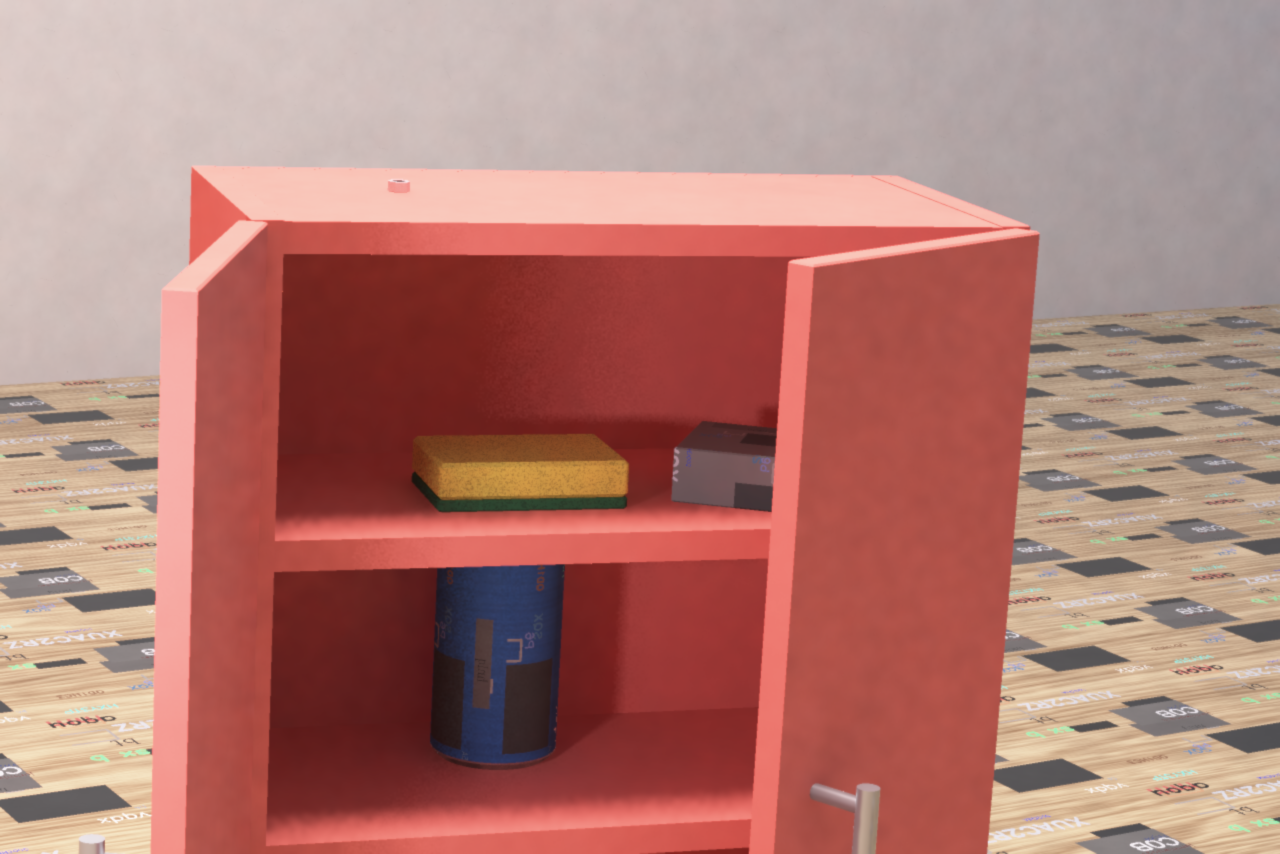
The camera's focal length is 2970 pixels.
Q1. Compute the depth of the point at (1012, 659) in camera coordinates. Answer in feet. Format: JSON
A1. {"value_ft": 9.5}

Q2. Compute the depth of the point at (182, 785) in camera coordinates. Answer in feet. Format: JSON
A2. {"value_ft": 4.0}

Q3. Compute the depth of the sponge near (519, 472) in camera coordinates. Answer in feet. Format: JSON
A3. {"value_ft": 4.8}

Q4. Compute the depth of the can near (496, 664) in camera coordinates. Answer in feet. Format: JSON
A4. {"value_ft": 5.0}

Q5. Compute the depth of the point at (79, 750) in camera coordinates. Answer in feet. Format: JSON
A5. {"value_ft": 8.1}

Q6. Compute the depth of the nut near (399, 186) in camera coordinates. Answer in feet. Format: JSON
A6. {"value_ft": 4.8}

Q7. Tell me the distance between the camera and the point at (1159, 480). Answer in feet. Format: JSON
A7. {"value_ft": 12.1}

